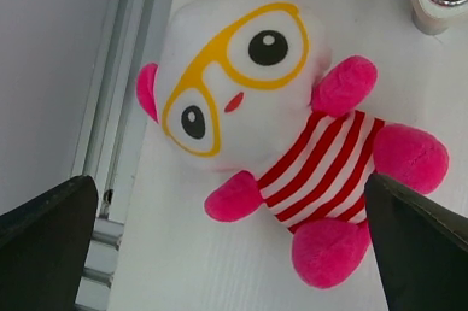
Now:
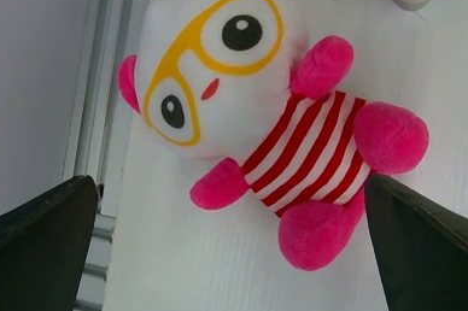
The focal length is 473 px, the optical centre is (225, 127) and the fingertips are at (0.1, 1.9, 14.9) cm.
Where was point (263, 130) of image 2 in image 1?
[283, 145]
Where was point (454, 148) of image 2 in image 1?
out of view
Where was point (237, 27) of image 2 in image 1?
[263, 42]
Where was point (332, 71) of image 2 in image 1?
[355, 91]
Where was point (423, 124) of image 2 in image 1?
[444, 149]
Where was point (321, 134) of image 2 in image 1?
[341, 152]
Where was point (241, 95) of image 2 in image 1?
[264, 110]
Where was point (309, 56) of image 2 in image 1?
[333, 74]
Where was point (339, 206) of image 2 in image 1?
[354, 225]
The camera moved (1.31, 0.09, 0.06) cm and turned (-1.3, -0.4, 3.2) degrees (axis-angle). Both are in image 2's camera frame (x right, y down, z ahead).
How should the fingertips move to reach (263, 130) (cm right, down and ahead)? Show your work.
In image 1: (283, 145)
Lens distortion: small
Corrected for the turn = (283, 145) rotated by (1.3, 0.4, -3.2) degrees = (287, 131)
Shift in x = 287 - 263 = 24 px
Pixels from centre = 287 - 225 = 62 px
Depth = (focal length · move right - pixels from centre · move ahead) / shift = (473 · 1.31 - 62 · 0.06) / 24 = (619.63 - 3.72) / 24 = 615.91 / 24 = 25.7 cm
Right of the camera = (x - centre x) · depth / focal length = (263 - 225) · 25.7 / 473 = 2.1 cm
Down from the camera = (y - centre y) · depth / focal length = (130 - 127) · 25.7 / 473 = 0.2 cm
From the fingertips = (right, down, depth) - fingertips = (2.1, 0.2, 25.7) - (0.1, 1.9, 14.9) = (2.0, -1.7, 10.8) cm
Is that point where the fingertips would close? no
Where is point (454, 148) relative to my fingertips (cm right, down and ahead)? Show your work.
In image 1: out of view, so can't triangulate
Estimated depth ≈ 29.5 cm
Right of the camera = (x - centre x) · depth / focal length = (454 - 225) · 29.5 / 473 = 14.3 cm
Down from the camera = (y - centre y) · depth / focal length = (148 - 127) · 29.5 / 473 = 1.3 cm
From the fingertips = (right, down, depth) - fingertips = (14.3, 1.3, 29.5) - (0.1, 1.9, 14.9) = (14.2, -0.6, 14.6) cm
Is that point where the fingertips would close? no
